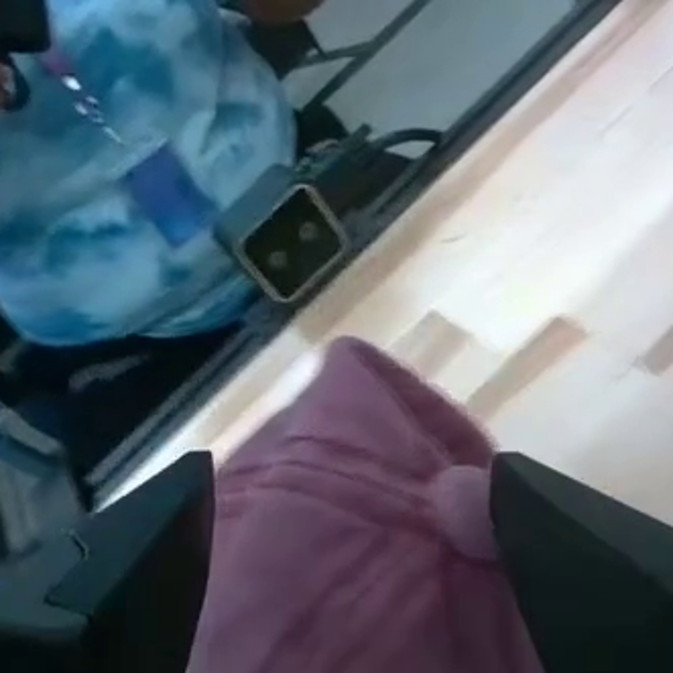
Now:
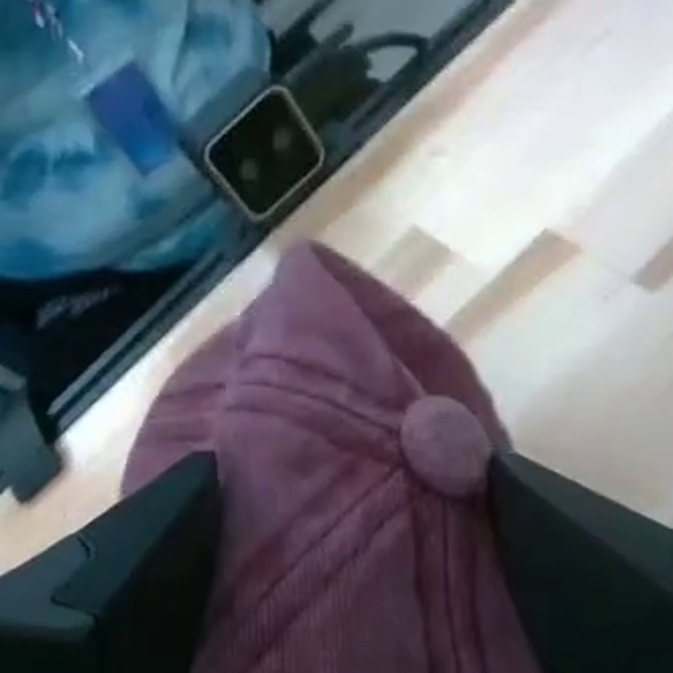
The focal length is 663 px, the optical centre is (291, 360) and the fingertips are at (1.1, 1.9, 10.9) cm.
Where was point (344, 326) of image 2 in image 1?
[376, 410]
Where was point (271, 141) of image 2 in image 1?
[298, 233]
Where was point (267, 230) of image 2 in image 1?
[294, 310]
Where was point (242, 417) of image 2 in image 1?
[281, 495]
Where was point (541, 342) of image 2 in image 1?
[554, 421]
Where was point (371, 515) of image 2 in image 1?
[400, 582]
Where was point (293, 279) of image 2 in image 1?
[331, 372]
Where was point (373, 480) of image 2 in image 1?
[403, 550]
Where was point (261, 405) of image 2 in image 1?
[299, 485]
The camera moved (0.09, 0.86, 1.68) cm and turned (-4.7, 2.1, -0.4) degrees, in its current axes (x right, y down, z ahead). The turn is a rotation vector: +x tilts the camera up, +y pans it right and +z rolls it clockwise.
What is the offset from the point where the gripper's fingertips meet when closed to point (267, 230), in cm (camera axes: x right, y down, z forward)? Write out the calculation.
Same point in image 1: (294, 310)
Lens distortion: small
Corrected for the turn = (294, 310) rotated by (4.7, -2.1, 0.4) degrees = (270, 255)
Disparity in y = 255 − 230 = 25 px
Pixels from centre = 255 − 360 = -105 px
Depth = (focal length × move down − pixels from centre × move ahead) ÷ disparity = (663 × 0.86 − (-105) × 1.68) ÷ 25 = (570.18 − (-176.4)) ÷ 25 = 746.58 ÷ 25 = 29.9 cm
Right of the camera = (x − centre x) × depth ÷ focal length = (267 − 291) × 29.9 ÷ 663 = -1.1 cm
Down from the camera = (y − centre y) × depth ÷ focal length = (230 − 360) × 29.9 ÷ 663 = -5.9 cm
From the fingertips = (right, down, depth) − fingertips = (-1.1, -5.9, 29.9) − (1.1, 1.9, 10.9) = (-2.2, -7.8, 19.0) cm
Would the fingertips close on that exact spot? no
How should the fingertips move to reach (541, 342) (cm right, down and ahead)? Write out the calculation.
Same point in image 1: (554, 421)
Lens distortion: small
Corrected for the turn = (554, 421) rotated by (4.7, -2.1, 0.4) degrees = (525, 368)
Disparity in y = 368 − 342 = 26 px
Pixels from centre = 368 − 360 = 8 px
Depth = (focal length × move down − pixels from centre × move ahead) ÷ disparity = (663 × 0.86 − 8 × 1.68) ÷ 26 = (570.18 − 13.44) ÷ 26 = 556.74 ÷ 26 = 21.4 cm
Right of the camera = (x − centre x) × depth ÷ focal length = (541 − 291) × 21.4 ÷ 663 = 8.1 cm
Down from the camera = (y − centre y) × depth ÷ focal length = (342 − 360) × 21.4 ÷ 663 = -0.6 cm
From the fingertips = (right, down, depth) − fingertips = (8.1, -0.6, 21.4) − (1.1, 1.9, 10.9) = (7.0, -2.5, 10.5) cm
Would the fingertips close on that exact spot? no
